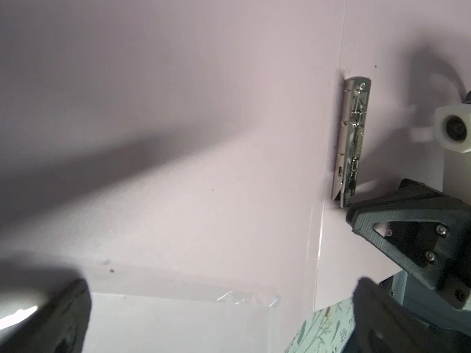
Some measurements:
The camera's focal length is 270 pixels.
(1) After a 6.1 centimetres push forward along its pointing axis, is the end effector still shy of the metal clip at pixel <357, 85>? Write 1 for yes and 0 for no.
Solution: 1
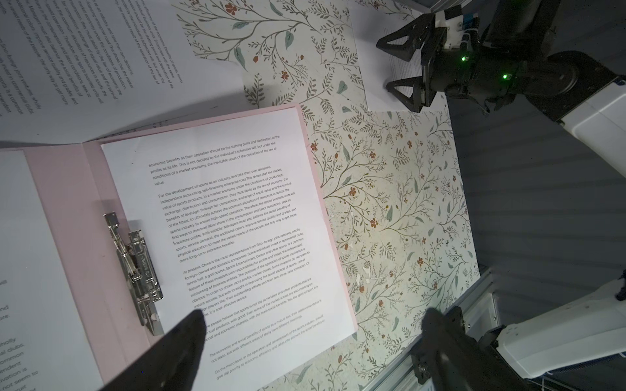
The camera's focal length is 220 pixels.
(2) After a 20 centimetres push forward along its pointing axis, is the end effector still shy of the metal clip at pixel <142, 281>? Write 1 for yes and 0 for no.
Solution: 0
